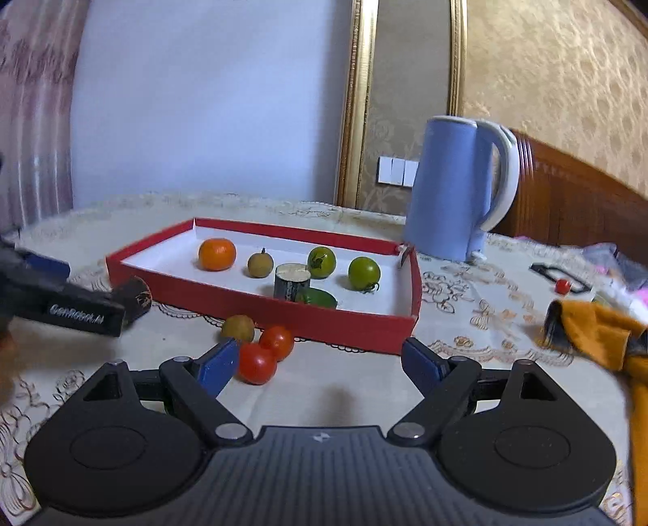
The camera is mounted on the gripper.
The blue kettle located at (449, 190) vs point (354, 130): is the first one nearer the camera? Yes
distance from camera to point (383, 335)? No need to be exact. Its depth is about 22 centimetres.
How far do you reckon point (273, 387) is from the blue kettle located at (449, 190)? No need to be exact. I get 39 centimetres.
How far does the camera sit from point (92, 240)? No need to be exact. It's 41 centimetres away.
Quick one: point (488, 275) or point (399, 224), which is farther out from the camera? It's point (399, 224).
